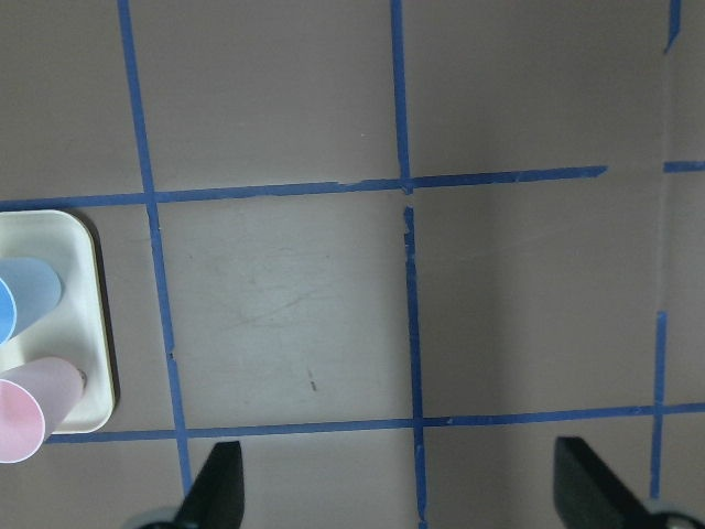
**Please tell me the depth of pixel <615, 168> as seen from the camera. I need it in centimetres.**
~47.0 centimetres

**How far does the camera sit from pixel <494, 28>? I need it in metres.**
~0.449 metres

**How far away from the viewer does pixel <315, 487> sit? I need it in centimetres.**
~53.1 centimetres

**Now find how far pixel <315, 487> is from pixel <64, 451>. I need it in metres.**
~0.262 metres

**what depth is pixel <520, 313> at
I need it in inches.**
~19.5 inches

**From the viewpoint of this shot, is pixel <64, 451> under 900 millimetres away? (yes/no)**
Yes

